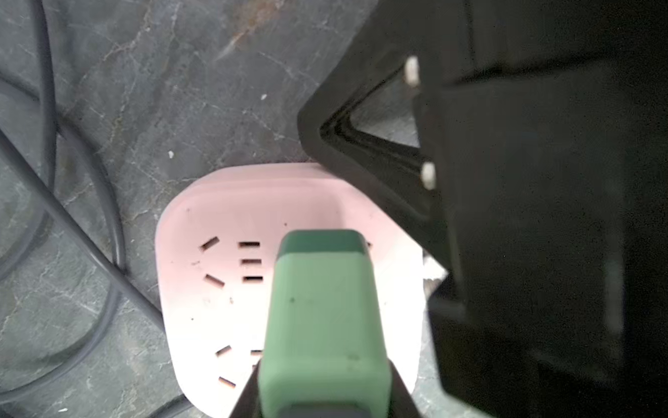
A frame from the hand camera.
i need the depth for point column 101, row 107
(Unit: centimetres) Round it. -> Roughly 14 centimetres
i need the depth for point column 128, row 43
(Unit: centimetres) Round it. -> Roughly 13 centimetres
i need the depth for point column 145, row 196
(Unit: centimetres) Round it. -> Roughly 15 centimetres
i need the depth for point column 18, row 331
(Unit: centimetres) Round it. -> Roughly 17 centimetres
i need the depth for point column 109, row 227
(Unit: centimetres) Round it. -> Roughly 15 centimetres
